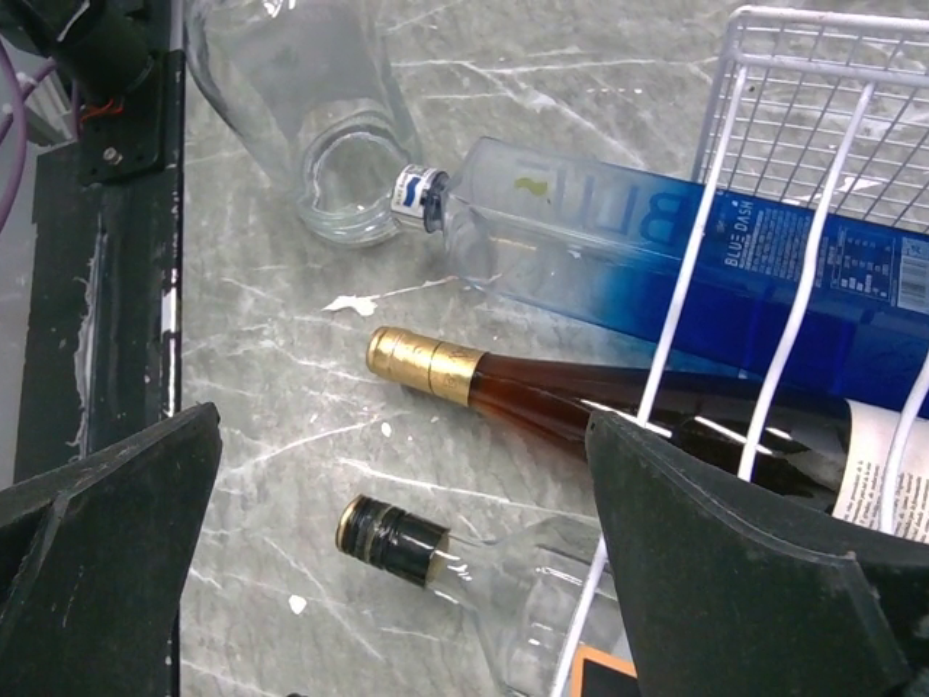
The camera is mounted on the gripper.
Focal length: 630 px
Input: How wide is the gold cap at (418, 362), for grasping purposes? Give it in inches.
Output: 1.0
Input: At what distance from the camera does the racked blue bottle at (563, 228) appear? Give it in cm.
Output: 29.5
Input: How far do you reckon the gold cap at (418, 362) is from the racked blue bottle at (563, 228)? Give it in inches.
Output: 3.9
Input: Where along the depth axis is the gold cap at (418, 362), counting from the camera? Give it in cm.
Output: 32.7
